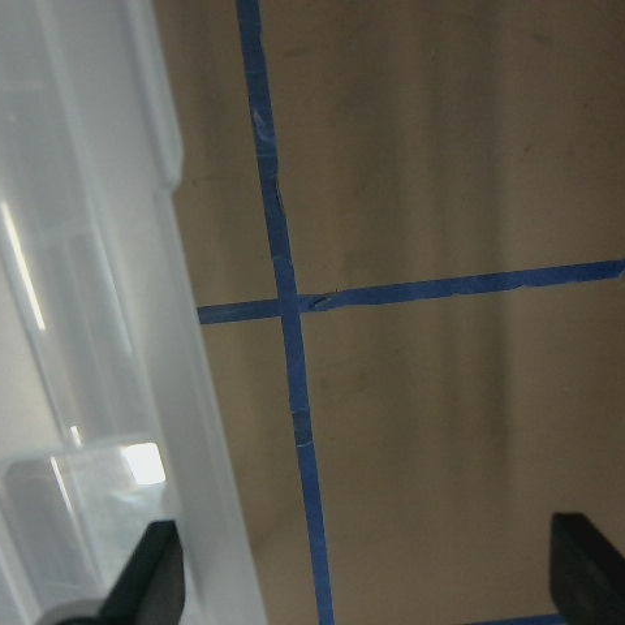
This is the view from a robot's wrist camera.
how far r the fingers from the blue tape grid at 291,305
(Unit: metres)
0.169 m
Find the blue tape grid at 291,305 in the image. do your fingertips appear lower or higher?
lower
